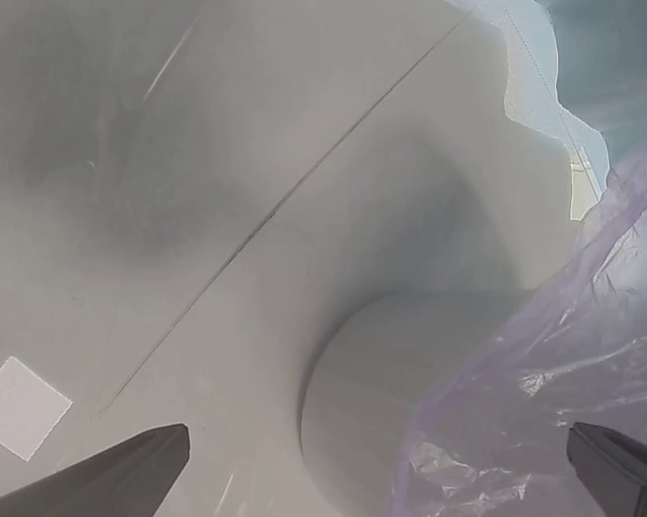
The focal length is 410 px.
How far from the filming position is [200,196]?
24.2cm

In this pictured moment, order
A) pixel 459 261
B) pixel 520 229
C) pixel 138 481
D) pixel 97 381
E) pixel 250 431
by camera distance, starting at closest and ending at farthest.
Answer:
pixel 138 481 → pixel 97 381 → pixel 250 431 → pixel 459 261 → pixel 520 229

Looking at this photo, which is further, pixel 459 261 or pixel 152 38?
pixel 459 261

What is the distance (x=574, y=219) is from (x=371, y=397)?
448mm

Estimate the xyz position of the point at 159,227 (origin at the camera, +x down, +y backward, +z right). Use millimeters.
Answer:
(-17, -229, -95)

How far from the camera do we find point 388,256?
1.041ft

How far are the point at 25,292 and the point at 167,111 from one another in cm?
12.9

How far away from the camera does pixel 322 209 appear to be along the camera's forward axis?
0.29 metres

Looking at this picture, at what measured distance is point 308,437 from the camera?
10.14 inches

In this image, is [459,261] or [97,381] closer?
[97,381]

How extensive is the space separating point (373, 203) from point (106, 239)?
187mm

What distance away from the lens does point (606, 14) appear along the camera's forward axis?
0.36 metres

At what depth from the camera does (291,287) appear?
273 mm

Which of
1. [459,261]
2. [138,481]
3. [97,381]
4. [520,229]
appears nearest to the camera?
[138,481]

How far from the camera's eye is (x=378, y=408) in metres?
0.20

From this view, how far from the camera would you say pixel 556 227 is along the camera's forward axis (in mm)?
469

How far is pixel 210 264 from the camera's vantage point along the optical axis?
245mm

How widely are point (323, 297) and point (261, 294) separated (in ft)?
0.15

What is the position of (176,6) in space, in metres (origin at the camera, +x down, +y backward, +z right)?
(-0.159, -0.230, -0.098)

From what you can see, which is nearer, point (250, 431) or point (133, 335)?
point (133, 335)

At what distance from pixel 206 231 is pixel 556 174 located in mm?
444

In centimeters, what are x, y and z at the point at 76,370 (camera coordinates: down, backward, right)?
(6.1, -20.2, -13.4)

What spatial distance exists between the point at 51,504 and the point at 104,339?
0.17 m
